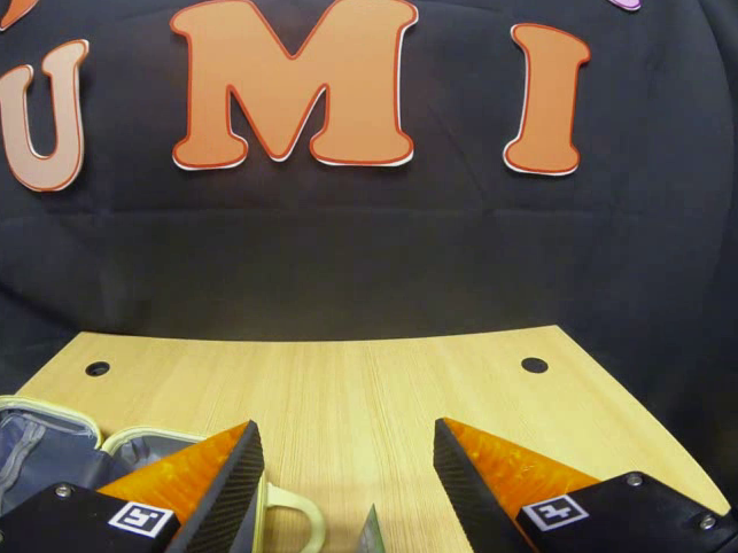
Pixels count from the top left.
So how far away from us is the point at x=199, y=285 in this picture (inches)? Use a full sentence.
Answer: The point at x=199, y=285 appears at a camera distance of 24.7 in.
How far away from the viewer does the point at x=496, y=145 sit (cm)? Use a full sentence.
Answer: The point at x=496, y=145 is at a depth of 54.3 cm.
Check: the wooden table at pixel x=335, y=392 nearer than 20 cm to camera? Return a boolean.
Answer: false
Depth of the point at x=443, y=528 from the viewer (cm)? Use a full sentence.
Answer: Measured from the camera, the point at x=443, y=528 is 33.4 cm away.
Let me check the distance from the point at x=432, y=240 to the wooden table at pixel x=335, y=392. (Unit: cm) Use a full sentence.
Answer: The actual distance between the point at x=432, y=240 and the wooden table at pixel x=335, y=392 is close to 33.5 cm.
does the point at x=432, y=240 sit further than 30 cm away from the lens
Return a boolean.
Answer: true
